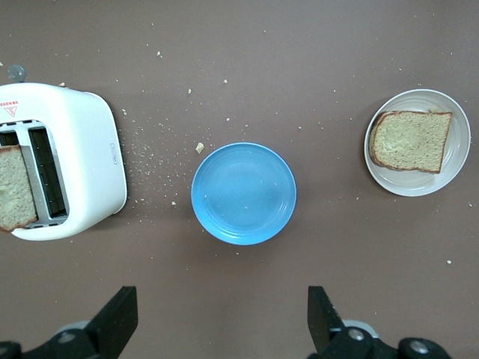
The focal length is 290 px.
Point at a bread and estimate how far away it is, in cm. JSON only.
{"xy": [406, 138], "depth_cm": 53.4}
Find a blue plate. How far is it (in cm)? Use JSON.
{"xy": [243, 187], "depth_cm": 56.4}
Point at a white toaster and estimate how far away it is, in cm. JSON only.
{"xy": [63, 129], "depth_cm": 39.2}
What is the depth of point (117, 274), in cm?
59.9
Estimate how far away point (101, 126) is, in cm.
47.9
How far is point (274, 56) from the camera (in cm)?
52.9
